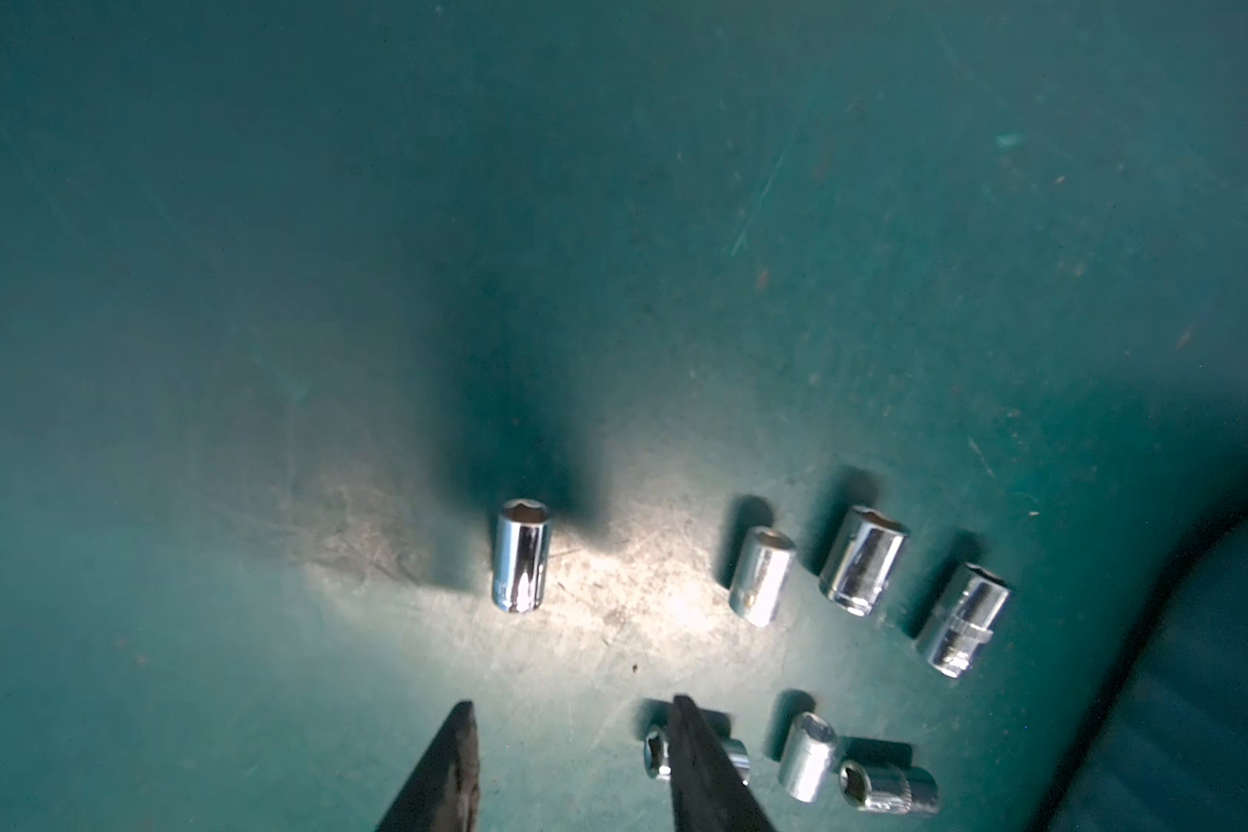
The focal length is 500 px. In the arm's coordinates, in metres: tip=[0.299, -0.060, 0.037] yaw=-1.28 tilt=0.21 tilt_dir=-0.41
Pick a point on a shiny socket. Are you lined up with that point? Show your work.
Shiny socket: pixel (955, 635)
Spot straight below the gripper: (562, 599)
Gap right in the picture ≈ 0.098 m
Gap up in the picture ≈ -0.013 m
Picture right, in the arm's axes = (cos(yaw), sin(yaw)) = (cos(-1.28), sin(-1.28)) = (0.287, -0.958)
Picture up, in the arm's axes = (-sin(yaw), cos(yaw)) = (0.958, 0.287)
Move = gap right * picture right + gap up * picture up = 0.098 * (0.287, -0.958) + (-0.013) * (0.958, 0.287) = (0.016, -0.098) m
Target = tip + move = (0.299, -0.060) + (0.016, -0.098) = (0.315, -0.158) m
Length of the move = sqrt(0.016^2 + (-0.098)^2) = 0.099 m
Lined up (within 0.02 m)? 0.099 >= 0.02, so no
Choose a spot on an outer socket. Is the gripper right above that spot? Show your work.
Outer socket: pixel (524, 521)
Spot straight below the gripper: (562, 599)
Gap right in the picture ≈ -0.008 m
Gap up in the picture ≈ 0.025 m
Picture right, in the arm's axes = (cos(yaw), sin(yaw)) = (cos(-1.28), sin(-1.28)) = (0.287, -0.958)
Picture up, in the arm's axes = (-sin(yaw), cos(yaw)) = (0.958, 0.287)
Move = gap right * picture right + gap up * picture up = -0.008 * (0.287, -0.958) + 0.025 * (0.958, 0.287) = (0.022, 0.015) m
Target = tip + move = (0.299, -0.060) + (0.022, 0.015) = (0.321, -0.045) m
Length of the move = sqrt(0.022^2 + 0.015^2) = 0.027 m
Lined up (within 0.02 m)? 0.027 >= 0.02, so no
